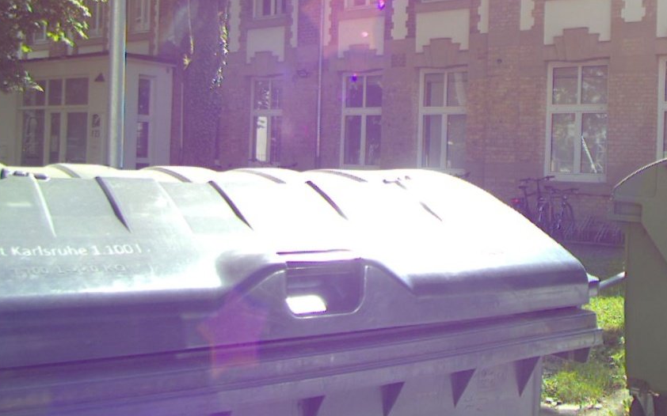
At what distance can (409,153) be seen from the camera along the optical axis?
17099mm

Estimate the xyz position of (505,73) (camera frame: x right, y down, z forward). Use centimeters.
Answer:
(346, -261, 1552)

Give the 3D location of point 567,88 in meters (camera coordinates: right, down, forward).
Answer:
(4.72, -2.31, 15.64)

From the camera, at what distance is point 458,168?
16624 millimetres

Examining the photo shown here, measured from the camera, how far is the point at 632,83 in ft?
46.6

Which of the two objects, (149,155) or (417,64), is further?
(149,155)

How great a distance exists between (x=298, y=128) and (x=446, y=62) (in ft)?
13.3

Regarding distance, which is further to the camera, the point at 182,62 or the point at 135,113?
the point at 135,113

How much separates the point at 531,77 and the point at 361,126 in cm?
432

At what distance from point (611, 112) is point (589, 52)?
1191 millimetres

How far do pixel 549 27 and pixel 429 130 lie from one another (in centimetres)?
360

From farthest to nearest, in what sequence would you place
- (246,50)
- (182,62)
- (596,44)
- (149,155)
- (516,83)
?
(149,155) > (246,50) > (516,83) > (596,44) > (182,62)

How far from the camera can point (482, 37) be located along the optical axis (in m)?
15.8

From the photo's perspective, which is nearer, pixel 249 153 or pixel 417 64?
pixel 417 64

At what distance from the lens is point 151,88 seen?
68.5 feet

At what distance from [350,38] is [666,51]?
22.5 ft

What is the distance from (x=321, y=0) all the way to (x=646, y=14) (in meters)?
7.43

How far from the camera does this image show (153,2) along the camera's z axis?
21594 mm

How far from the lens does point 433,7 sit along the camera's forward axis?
54.3 ft

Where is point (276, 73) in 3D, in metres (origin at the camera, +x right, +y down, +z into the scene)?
(-1.45, -3.26, 19.42)

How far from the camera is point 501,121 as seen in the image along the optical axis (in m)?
15.6

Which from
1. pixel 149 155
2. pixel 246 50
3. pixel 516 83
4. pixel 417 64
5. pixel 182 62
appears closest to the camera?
pixel 182 62

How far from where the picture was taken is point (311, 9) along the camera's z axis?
18.3 metres
